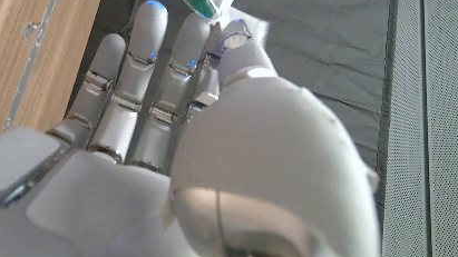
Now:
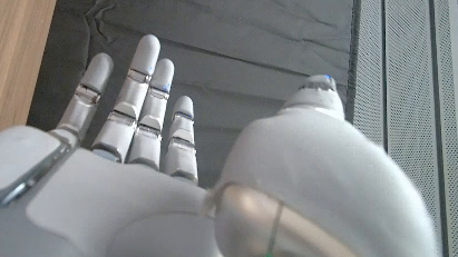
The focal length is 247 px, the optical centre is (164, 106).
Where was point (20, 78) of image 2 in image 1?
[60, 86]
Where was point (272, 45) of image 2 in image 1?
[300, 67]
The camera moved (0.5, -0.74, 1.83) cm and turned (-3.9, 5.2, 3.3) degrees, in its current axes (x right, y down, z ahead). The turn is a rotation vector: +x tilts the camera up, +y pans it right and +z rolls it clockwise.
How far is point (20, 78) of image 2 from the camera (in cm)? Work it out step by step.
Match in image 1: (60, 86)
Lens distortion: small
Corrected for the turn = (60, 86) rotated by (3.9, -5.2, -3.3) degrees = (30, 75)
Parallax in x = 30 - 20 = 10 px
Pixels from centre = 30 - 164 = -134 px
Depth = (focal length × move right - pixels from centre × move ahead) / parallax = (247 × 0.5 - (-134) × 1.83) / 10 = (123.5 - (-245.22)) / 10 = 368.72 / 10 = 36.9 cm
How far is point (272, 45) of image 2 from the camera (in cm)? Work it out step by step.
Match in image 1: (300, 67)
Lens distortion: small
Corrected for the turn = (300, 67) rotated by (3.9, -5.2, -3.3) degrees = (271, 45)
Parallax in x = 271 - 272 = -1 px, too small to triangulate
Depth by eye ≈ 67.8 cm
